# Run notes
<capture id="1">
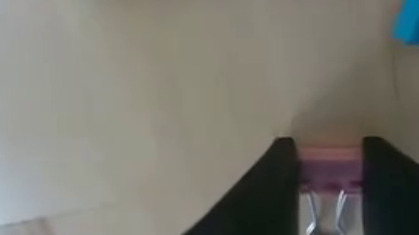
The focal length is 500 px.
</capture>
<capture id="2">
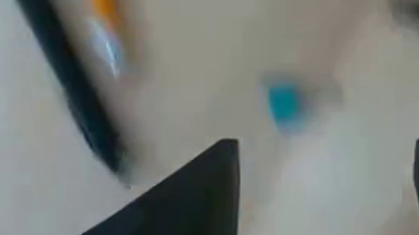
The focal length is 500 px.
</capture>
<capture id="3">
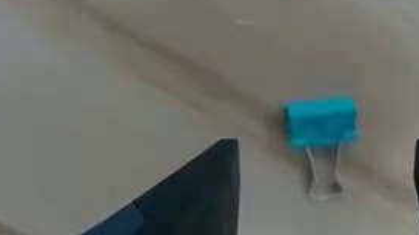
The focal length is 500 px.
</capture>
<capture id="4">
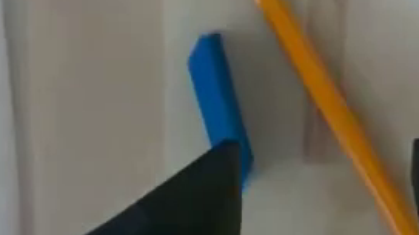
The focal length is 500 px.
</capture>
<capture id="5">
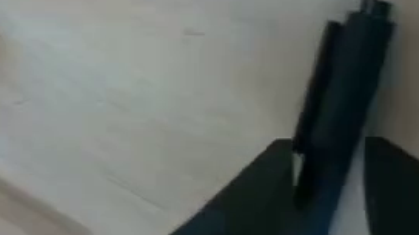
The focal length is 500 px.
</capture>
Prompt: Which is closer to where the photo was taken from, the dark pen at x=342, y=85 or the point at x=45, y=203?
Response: the dark pen at x=342, y=85

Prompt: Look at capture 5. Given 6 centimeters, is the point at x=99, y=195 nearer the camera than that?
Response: no

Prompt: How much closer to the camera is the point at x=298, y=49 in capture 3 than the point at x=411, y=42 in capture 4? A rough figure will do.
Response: 3 centimeters

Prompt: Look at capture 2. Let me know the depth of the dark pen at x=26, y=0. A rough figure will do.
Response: about 19 centimeters

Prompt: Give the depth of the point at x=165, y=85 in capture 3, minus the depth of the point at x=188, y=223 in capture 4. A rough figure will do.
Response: 4 centimeters

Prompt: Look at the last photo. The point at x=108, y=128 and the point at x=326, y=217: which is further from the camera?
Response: the point at x=108, y=128

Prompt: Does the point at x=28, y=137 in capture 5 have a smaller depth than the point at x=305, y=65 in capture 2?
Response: yes

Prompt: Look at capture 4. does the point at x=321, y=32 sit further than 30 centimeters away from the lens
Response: no

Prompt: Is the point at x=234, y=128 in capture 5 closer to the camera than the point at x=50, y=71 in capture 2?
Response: yes

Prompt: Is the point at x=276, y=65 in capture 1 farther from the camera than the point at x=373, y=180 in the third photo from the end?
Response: no

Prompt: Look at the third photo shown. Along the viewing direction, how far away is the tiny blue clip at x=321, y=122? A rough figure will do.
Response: about 11 centimeters

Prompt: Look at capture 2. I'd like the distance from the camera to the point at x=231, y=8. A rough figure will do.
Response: about 17 centimeters

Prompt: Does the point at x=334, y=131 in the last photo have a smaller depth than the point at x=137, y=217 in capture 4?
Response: no

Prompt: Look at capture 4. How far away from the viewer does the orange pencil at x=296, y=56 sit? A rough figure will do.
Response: about 15 centimeters

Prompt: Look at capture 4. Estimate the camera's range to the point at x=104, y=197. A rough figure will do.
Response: about 18 centimeters

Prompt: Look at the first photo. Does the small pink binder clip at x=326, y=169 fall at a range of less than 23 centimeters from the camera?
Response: yes

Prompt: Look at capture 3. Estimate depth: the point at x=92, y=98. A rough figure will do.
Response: about 12 centimeters

